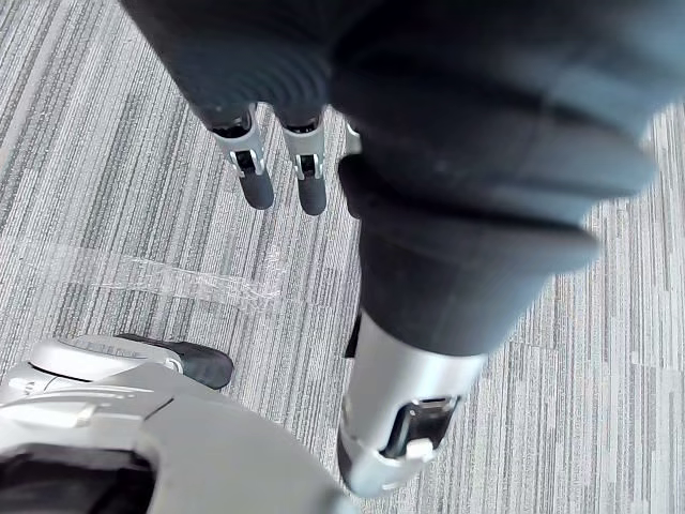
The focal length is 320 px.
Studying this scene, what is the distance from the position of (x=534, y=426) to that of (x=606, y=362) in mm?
327

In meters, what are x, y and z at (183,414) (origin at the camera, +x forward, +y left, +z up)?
(0.178, 0.092, -0.081)

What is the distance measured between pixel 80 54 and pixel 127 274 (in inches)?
17.06

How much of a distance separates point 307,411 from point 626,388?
95.3 cm

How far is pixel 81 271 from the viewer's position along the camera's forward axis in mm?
557

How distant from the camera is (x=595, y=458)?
858 millimetres

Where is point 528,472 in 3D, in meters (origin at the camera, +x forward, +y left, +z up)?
(0.761, -0.415, -0.482)

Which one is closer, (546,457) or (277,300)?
(277,300)

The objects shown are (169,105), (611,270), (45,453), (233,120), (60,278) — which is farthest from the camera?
(611,270)

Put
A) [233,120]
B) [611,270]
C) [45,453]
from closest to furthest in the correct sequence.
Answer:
1. [233,120]
2. [45,453]
3. [611,270]

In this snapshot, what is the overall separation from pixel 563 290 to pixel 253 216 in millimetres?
815

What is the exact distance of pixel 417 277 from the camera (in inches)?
2.41

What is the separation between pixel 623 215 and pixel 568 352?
514mm

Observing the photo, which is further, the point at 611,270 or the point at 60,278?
the point at 611,270

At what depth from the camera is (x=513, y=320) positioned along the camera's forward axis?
6.6cm

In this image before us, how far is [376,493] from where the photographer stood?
0.153 meters

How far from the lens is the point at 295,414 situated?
22.99 inches

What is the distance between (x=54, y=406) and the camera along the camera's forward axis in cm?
18.0

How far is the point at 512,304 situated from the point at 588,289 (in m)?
1.068

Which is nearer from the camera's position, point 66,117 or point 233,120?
point 233,120

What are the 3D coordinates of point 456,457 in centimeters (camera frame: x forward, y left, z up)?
(68.9, -22.3, -40.4)

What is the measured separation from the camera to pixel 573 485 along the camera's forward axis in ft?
2.673

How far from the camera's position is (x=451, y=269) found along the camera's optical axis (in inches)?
2.23
